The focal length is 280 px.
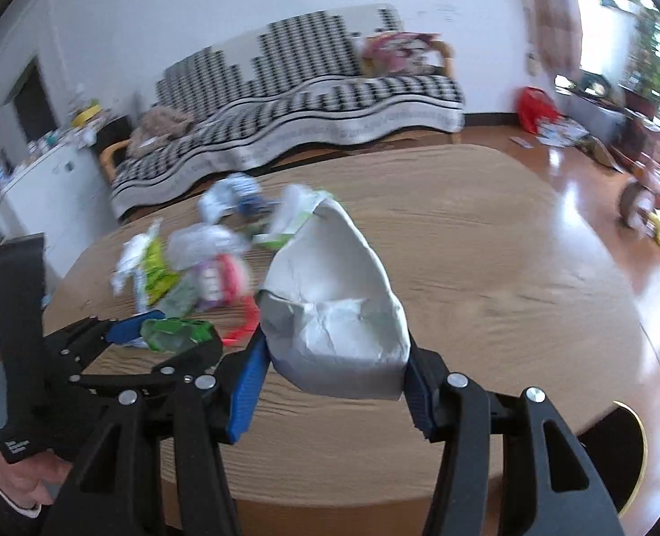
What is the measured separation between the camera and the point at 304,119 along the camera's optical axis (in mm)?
881

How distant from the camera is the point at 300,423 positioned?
0.194 metres

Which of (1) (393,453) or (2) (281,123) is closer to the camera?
(1) (393,453)

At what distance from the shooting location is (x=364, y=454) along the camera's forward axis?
6.55 inches

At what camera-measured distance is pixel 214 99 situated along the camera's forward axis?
1199mm

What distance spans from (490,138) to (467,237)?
1.661 meters

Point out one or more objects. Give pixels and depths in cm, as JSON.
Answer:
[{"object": "crumpled white paper bag", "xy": [337, 313], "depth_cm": 9.5}]

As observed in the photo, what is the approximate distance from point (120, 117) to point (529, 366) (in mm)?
2164

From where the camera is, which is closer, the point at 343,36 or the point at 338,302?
the point at 338,302

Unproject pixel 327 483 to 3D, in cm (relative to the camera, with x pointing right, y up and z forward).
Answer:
(-0.2, -15.8, 15.5)

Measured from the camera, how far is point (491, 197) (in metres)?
0.333

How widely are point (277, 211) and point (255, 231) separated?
44 mm

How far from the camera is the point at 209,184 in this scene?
39.54 inches

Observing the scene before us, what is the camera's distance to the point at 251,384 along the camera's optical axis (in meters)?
0.086

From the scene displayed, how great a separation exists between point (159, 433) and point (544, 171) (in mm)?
1680

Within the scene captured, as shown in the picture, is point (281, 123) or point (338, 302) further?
point (281, 123)

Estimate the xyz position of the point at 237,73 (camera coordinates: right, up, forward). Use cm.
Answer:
(-50.2, 104.6, 114.3)

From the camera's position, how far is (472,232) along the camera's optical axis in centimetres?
29.6
